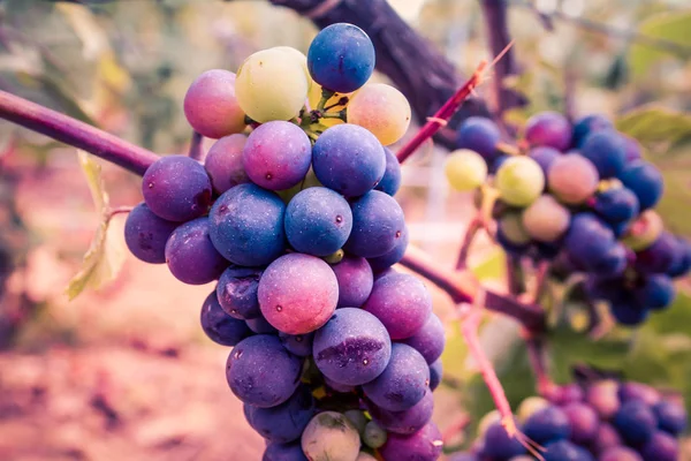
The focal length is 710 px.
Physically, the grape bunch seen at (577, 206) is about 8.7 centimetres in length.
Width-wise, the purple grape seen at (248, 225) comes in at 1.4 centimetres.
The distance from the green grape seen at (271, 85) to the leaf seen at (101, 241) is 5.9 centimetres.
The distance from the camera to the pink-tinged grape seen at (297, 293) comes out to 13.0 centimetres.
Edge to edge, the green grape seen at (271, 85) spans 1.5 centimetres.
